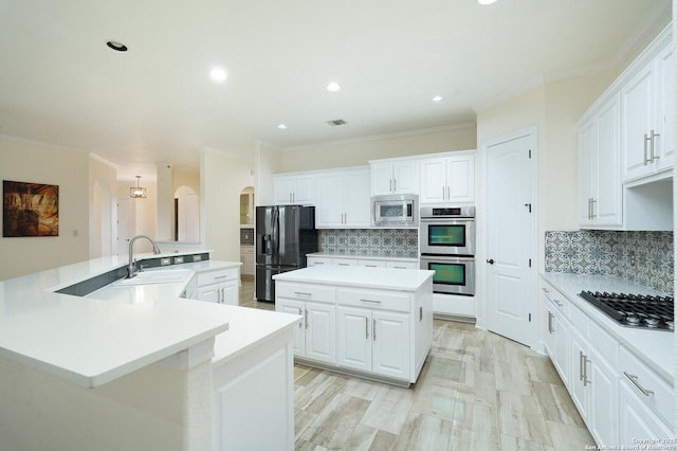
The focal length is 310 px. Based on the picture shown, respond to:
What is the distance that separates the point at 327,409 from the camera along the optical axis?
2.15 metres

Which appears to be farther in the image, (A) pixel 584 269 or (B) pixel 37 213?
(B) pixel 37 213

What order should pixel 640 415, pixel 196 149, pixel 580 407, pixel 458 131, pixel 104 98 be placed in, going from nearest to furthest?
pixel 640 415 → pixel 580 407 → pixel 104 98 → pixel 458 131 → pixel 196 149

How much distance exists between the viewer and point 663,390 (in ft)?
3.47

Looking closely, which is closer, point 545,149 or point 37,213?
point 545,149

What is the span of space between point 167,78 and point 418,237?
11.8 ft

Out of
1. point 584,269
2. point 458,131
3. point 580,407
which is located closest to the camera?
point 580,407

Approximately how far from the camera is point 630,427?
1282 millimetres

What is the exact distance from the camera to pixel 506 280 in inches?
136

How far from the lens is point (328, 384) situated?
8.15 ft

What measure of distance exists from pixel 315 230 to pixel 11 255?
493 centimetres

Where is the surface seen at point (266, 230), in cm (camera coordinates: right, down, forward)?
(-123, 8, 522)

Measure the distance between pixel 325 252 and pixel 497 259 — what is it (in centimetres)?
283

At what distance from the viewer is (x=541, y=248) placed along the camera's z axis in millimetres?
3072

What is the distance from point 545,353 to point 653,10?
2.86m

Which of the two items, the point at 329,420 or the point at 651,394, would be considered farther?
the point at 329,420

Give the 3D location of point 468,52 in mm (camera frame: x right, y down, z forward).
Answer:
(1109, -1480, 2623)

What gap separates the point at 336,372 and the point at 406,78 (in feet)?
9.46

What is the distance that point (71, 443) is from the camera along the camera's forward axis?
1.08 metres

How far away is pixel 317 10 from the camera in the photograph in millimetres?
2086

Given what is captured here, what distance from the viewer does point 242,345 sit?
1.08m

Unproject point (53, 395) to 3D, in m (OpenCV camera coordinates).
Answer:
(-1.07, 0.64, 1.15)

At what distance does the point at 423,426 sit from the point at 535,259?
2095mm
